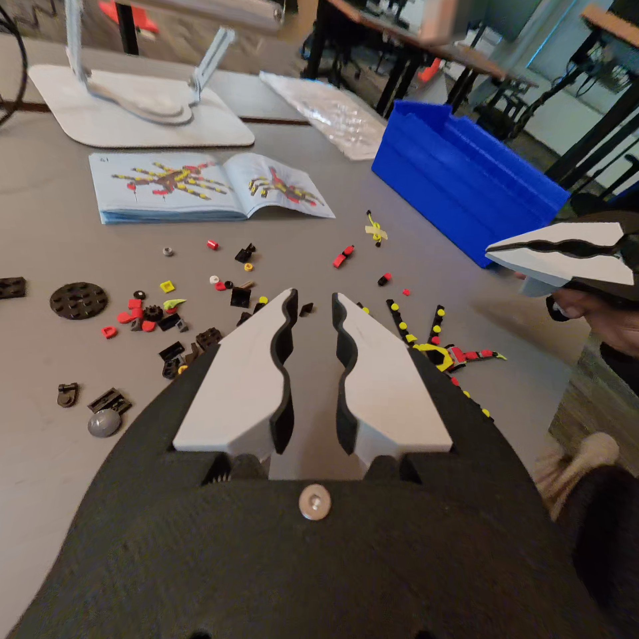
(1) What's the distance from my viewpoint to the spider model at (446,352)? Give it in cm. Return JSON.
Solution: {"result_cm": 26.9}
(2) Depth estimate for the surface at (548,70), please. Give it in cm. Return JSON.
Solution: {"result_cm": 465.3}
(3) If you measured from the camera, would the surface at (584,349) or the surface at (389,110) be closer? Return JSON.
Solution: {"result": "surface at (584,349)"}
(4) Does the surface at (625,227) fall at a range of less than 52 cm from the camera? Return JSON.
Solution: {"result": true}
